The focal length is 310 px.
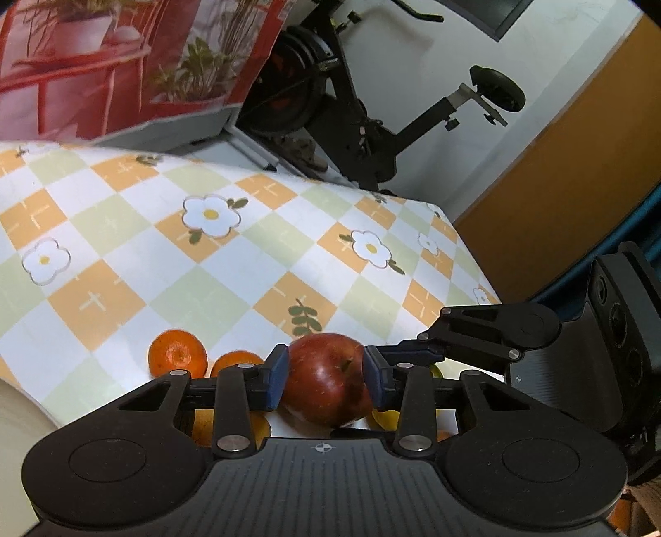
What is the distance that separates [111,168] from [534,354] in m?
0.384

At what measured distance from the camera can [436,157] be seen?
1237 millimetres

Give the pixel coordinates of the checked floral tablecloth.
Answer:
[231, 264]

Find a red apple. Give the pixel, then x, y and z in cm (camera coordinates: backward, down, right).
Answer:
[326,380], at (-15.4, 5.2, 0.1)

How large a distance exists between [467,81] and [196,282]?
1292 millimetres

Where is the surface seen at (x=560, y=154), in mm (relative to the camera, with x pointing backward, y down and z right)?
(-541, -302, 573)

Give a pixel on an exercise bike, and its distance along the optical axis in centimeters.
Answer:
(355, 112), 89.4 centimeters

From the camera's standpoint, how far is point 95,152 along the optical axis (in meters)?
0.240

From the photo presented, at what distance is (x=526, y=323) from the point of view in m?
0.172

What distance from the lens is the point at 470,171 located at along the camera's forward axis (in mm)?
1189

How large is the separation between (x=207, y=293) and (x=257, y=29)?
3.260 ft

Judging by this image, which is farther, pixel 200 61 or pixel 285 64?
pixel 285 64

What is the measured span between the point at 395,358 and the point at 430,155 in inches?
50.48

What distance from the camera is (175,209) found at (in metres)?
0.252

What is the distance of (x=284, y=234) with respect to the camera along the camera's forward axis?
0.300 metres

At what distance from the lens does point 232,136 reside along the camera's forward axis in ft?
3.832

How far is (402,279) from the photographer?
0.349m

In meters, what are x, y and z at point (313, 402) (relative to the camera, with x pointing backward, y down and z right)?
(-0.152, 0.064, -0.006)

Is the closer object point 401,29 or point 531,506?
point 531,506

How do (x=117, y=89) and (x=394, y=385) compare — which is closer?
(x=394, y=385)
